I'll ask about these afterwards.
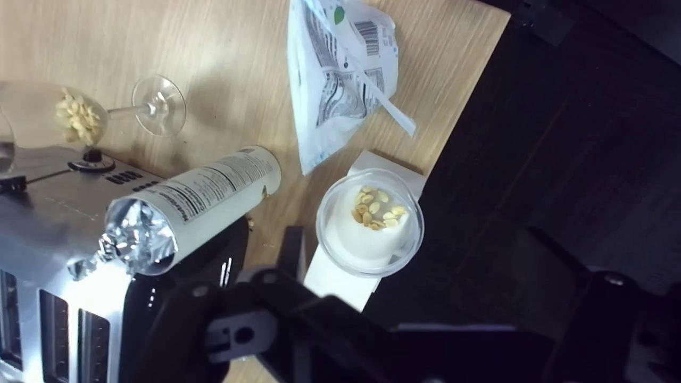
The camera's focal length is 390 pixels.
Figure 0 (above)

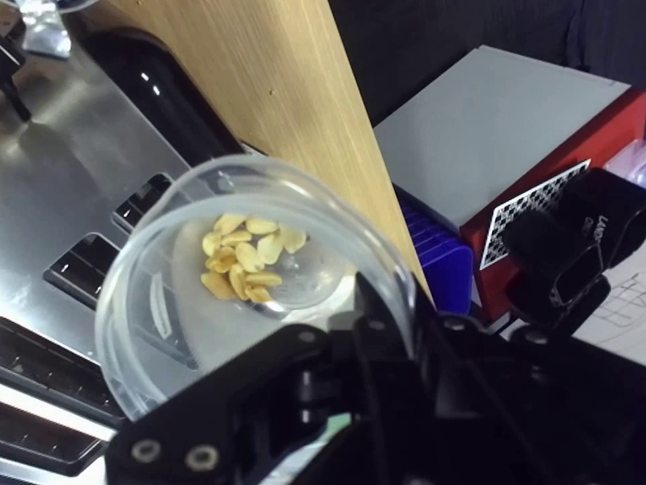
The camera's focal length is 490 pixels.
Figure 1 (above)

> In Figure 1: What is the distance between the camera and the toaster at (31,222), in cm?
24.0 cm
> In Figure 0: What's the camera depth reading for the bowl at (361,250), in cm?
39.3 cm
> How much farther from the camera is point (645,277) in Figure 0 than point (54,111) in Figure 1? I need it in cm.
90.5 cm
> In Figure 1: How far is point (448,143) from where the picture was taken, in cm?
147.6 cm
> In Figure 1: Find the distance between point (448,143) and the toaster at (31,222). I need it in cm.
136.8 cm
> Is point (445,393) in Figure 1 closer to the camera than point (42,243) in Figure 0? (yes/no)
yes
